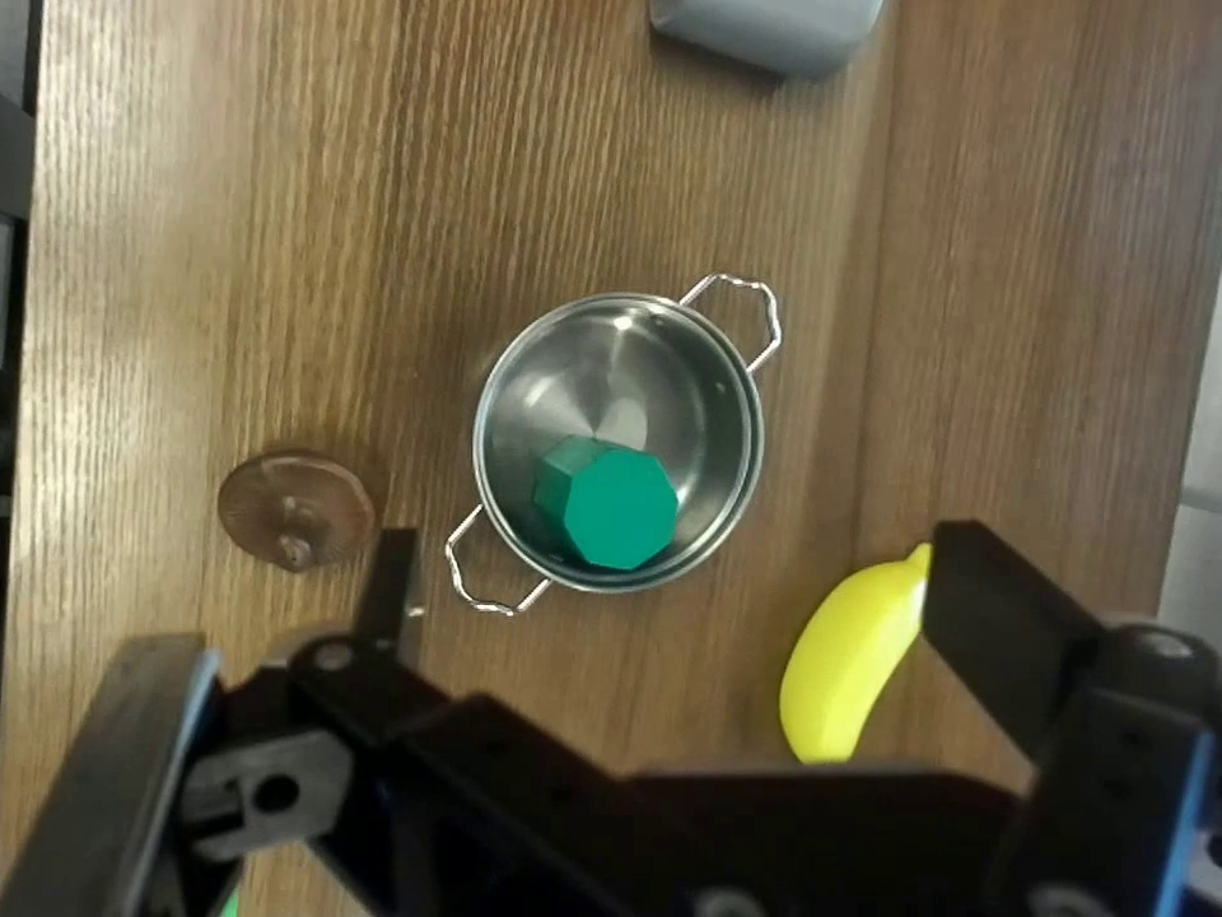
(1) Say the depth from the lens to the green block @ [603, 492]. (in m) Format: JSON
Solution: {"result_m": 0.295}
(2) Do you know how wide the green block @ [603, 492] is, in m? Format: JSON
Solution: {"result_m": 0.048}
